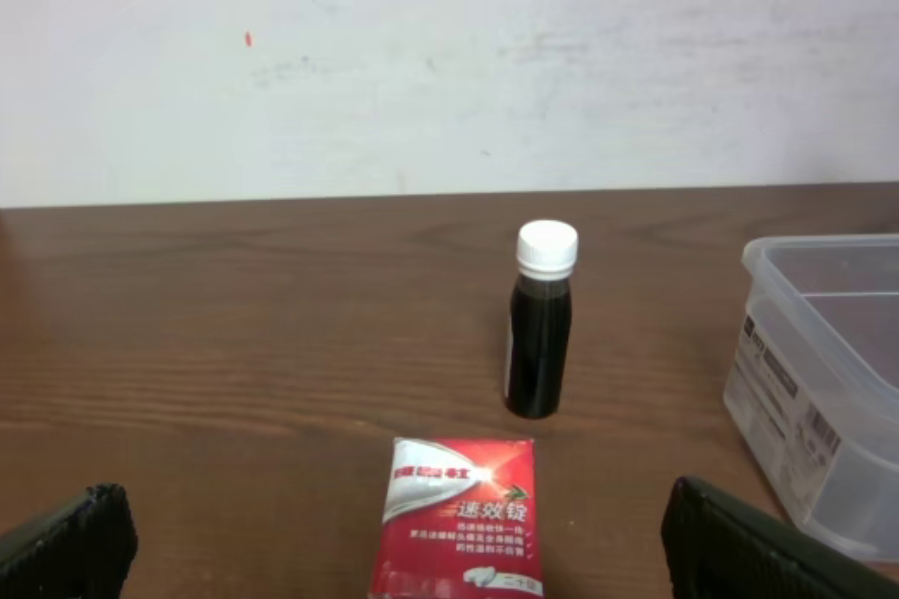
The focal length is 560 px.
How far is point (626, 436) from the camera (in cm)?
31.5
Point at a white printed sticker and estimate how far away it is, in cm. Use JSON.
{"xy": [791, 438], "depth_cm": 26.3}
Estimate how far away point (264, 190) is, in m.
0.605
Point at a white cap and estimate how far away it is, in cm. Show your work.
Location: (546, 238)
Edge pixels: (517, 250), (576, 250)
Apparent span = 576 - 517 = 59 px
Real span ≈ 2.8 cm
Distance = focal length × real span / apparent span = 560 × 2.8 / 59 = 26.6 cm
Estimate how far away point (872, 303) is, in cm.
29.1
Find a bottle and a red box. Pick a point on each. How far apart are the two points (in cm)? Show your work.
Bottle: pixel (539, 298), depth ≈ 28.8 cm
Red box: pixel (458, 560), depth ≈ 19.7 cm
Gap in the image plane ≈ 10.9 cm
Depth gap = 28.8 - 19.7 = 9.1 cm
Distance = √(gap in the image plane² + depth gap²) = √(10.9² + 9.1²) = 14.2 cm
